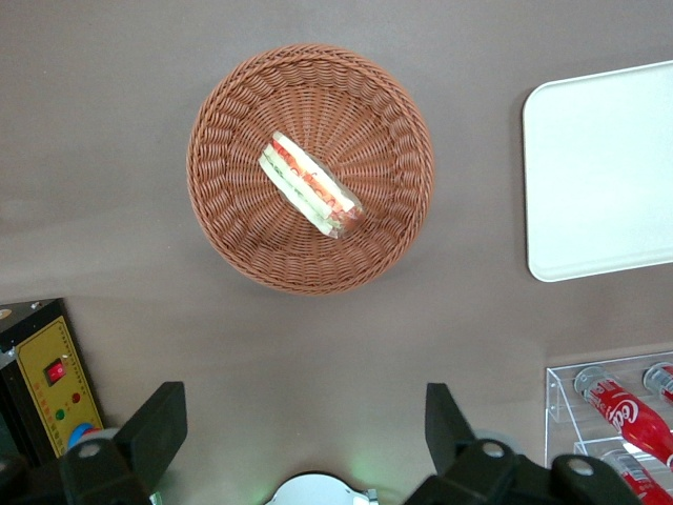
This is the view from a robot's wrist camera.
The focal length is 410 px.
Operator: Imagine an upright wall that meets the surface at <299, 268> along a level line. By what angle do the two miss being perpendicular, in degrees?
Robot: 56
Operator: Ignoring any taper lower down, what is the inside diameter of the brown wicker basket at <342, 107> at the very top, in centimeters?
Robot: 27
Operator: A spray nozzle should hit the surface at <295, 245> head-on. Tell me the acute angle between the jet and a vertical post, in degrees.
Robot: 2
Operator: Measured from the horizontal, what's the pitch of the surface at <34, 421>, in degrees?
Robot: 86
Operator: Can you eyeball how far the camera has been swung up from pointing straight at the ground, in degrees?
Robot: 16
